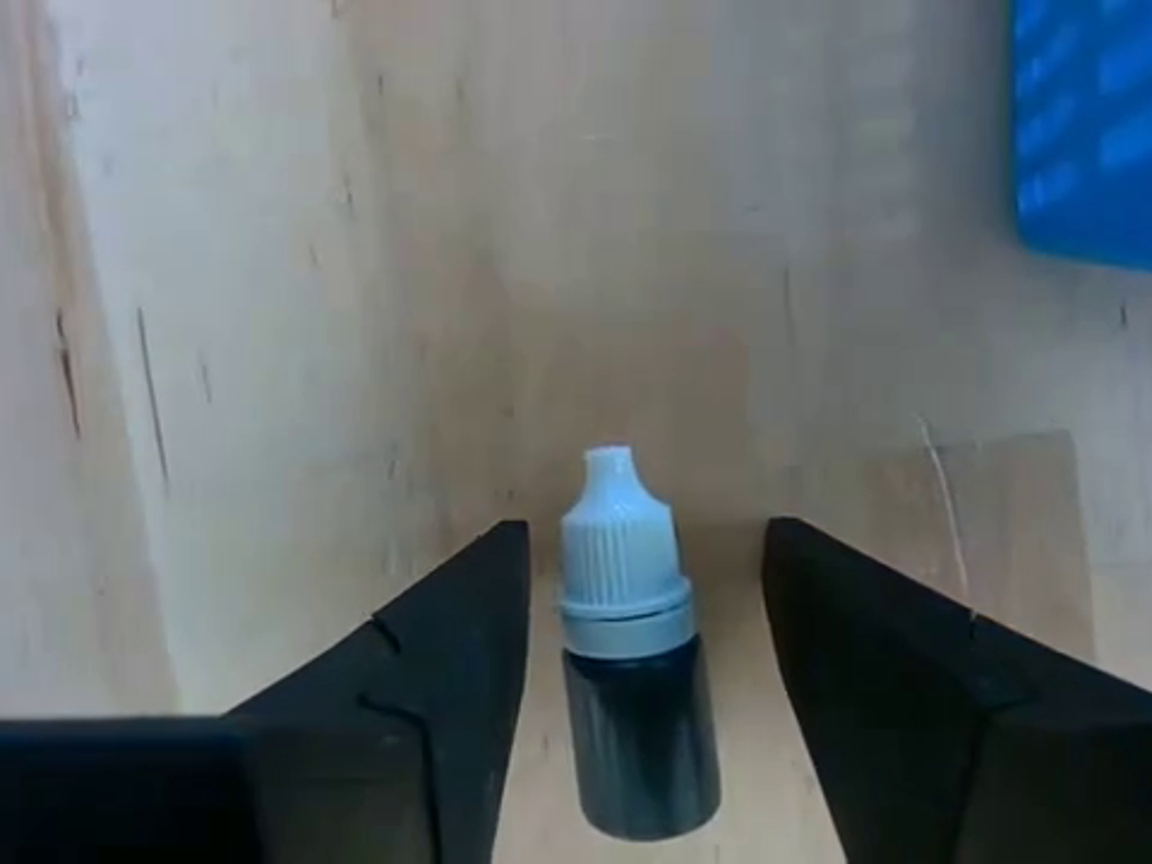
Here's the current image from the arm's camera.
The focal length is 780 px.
[request] Locate the small dropper bottle in 3D relative to the camera. Output x, y, z in millimeters, where the axes are x right, y down, z forward.
[reply] 5, 29, 94
